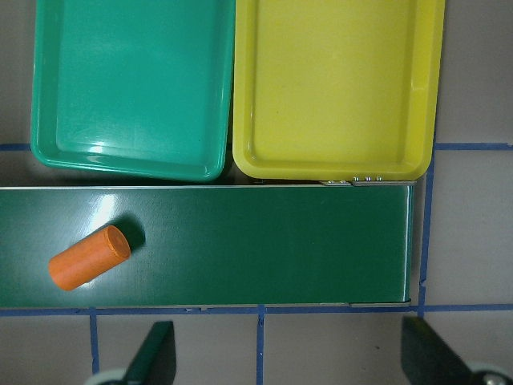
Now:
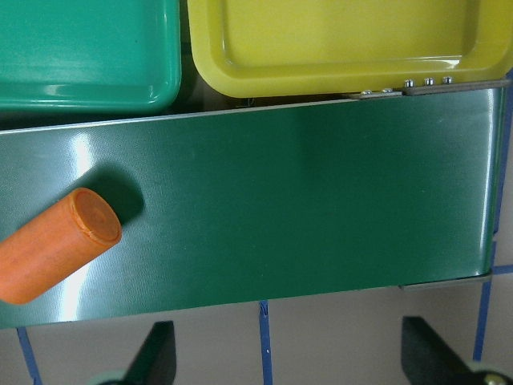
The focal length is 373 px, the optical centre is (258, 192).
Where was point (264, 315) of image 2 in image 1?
[261, 325]
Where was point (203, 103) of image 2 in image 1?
[234, 179]
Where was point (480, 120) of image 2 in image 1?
[397, 204]
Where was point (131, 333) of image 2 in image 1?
hidden
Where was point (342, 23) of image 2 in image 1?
[322, 139]
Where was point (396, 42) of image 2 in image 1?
[355, 152]
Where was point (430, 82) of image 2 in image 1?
[368, 179]
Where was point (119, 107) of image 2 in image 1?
[185, 178]
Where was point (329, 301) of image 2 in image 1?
[306, 319]
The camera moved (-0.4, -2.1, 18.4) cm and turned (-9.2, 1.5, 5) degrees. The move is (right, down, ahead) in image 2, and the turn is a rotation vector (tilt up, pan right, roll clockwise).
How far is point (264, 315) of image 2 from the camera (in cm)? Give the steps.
Same point in image 1: (261, 325)
Lens distortion: small
With the camera's turn undone = (261, 325) rotated by (9.2, -1.5, -5) degrees = (260, 260)
Disparity in y = 260 - 315 = -55 px
Pixels from centre = 260 - 192 = 68 px
Depth = (focal length * move down - pixels from centre * move ahead) / disparity = (373 * (-2.1) - 68 * 18.4) / (-55) = (-783.3 - 1251.2) / (-55) = -2034.5 / (-55) = 37.0 cm
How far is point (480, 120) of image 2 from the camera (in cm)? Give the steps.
Same point in image 1: (397, 204)
Lens distortion: small
With the camera's turn undone = (397, 204) rotated by (9.2, -1.5, -5) degrees = (385, 132)
Disparity in x = 385 - 480 = -95 px
Pixels from centre = 385 - 258 = 127 px
Depth = (focal length * move right - pixels from centre * move ahead) / disparity = (373 * (-0.4) - 127 * 18.4) / (-95) = (-149.2 - 2336.8) / (-95) = -2486 / (-95) = 26.2 cm
